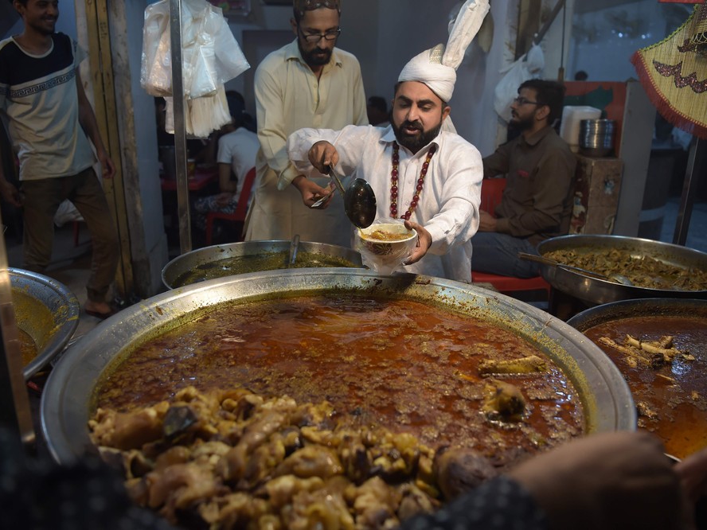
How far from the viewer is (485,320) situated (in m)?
2.03

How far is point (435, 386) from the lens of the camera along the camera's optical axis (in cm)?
159

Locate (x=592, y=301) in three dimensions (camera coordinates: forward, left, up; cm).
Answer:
(256, -115, -17)

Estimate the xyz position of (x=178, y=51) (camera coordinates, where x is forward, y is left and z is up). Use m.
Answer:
(2.52, 0.82, 1.01)

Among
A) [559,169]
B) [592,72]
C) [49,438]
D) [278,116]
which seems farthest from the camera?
[592,72]

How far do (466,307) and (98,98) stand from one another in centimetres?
424

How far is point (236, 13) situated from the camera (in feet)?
33.4

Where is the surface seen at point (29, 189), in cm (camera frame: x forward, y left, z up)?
(453, 274, 64)

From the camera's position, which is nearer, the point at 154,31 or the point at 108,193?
the point at 154,31

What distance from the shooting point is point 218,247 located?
286 centimetres

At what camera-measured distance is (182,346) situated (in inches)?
68.8

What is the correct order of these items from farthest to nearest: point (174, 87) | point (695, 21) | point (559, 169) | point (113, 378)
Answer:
point (559, 169) → point (695, 21) → point (174, 87) → point (113, 378)

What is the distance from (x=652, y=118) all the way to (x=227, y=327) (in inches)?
177

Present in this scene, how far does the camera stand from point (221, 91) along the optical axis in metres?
3.30

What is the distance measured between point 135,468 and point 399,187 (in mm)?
2405

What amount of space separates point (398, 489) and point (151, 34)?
2.88 m

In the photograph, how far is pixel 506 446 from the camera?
4.39 ft

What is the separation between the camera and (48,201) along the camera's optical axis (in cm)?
462

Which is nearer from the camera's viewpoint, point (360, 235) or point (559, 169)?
point (360, 235)

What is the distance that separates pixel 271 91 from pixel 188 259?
70.9 inches

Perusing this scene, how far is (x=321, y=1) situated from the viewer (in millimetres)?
3643

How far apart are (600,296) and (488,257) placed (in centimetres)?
196

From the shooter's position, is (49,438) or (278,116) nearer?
(49,438)
